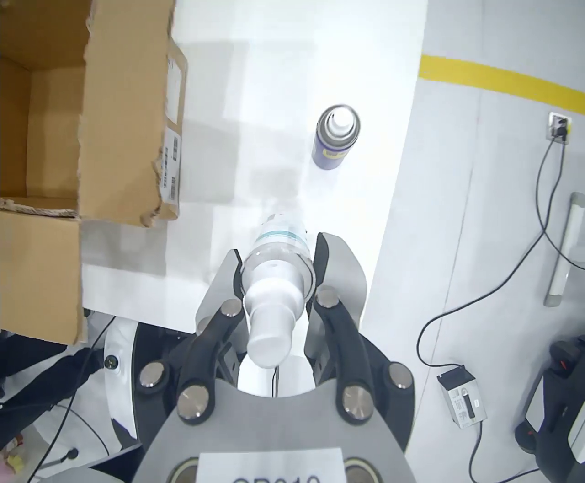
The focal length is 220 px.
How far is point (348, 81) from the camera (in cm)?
30.1
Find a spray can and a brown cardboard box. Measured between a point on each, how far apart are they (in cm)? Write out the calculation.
Spray can: at (338, 126), depth: about 20.9 cm
Brown cardboard box: at (90, 126), depth: about 18.3 cm
Gap across the image: about 22.2 cm
Depth gap = 20.9 - 18.3 = 2.6 cm
Straight-line distance = sqrt(gap across the image^2 + depth gap^2) = sqrt(22.2^2 + 2.6^2) = 22.4 cm
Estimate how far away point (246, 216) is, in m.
0.339
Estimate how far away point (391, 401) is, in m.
0.062
